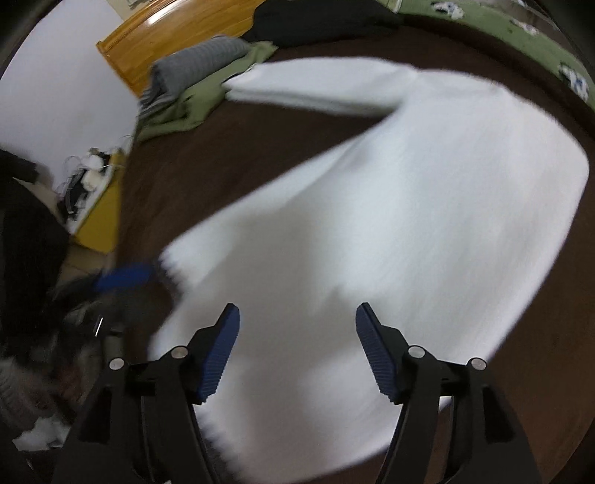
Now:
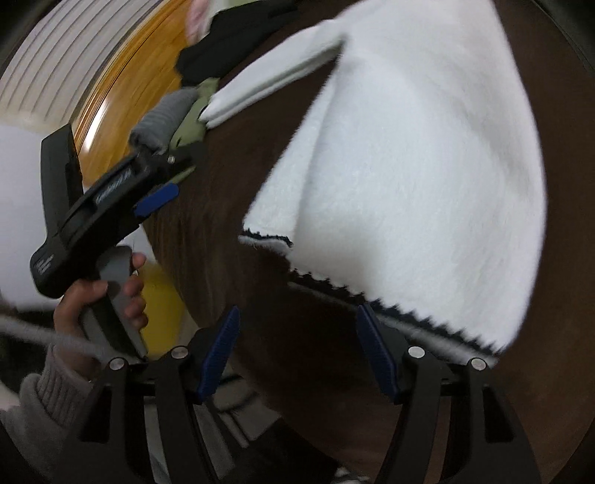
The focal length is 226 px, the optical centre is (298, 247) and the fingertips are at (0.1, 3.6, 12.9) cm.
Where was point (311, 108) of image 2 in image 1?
[305, 163]
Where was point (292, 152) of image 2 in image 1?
[248, 203]
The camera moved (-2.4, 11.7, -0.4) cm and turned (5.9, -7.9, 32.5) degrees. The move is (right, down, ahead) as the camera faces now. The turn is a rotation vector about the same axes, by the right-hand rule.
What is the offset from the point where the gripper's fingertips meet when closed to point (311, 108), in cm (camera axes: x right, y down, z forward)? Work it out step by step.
In image 1: (305, 163)
Lens distortion: too large to triangulate
Estimated depth ≈ 26.0 cm
Right of the camera ≈ 1.7 cm
Down from the camera ≈ -18.4 cm
Offset = (right, down, depth) − fingertips = (1.7, -18.4, 26.0) − (0.1, 3.6, 12.9) = (1.6, -22.0, 13.1) cm
If I closed now, would that point be between the fingertips? no
